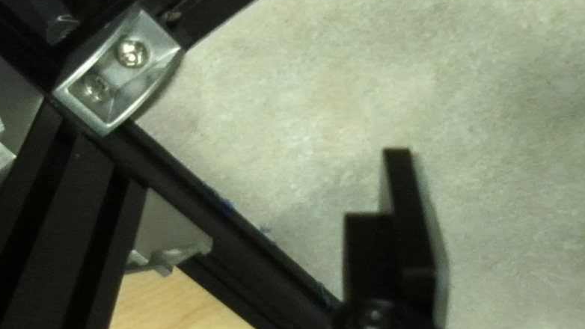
Tell me how far into the scene pixel column 286, row 176 sits, measured from the camera. Answer: approximately 26.0 centimeters
depth from camera for pixel column 51, row 93 Answer: approximately 21.8 centimeters
How far does pixel column 275, row 88 sit from pixel column 286, row 176? Answer: approximately 3.4 centimeters
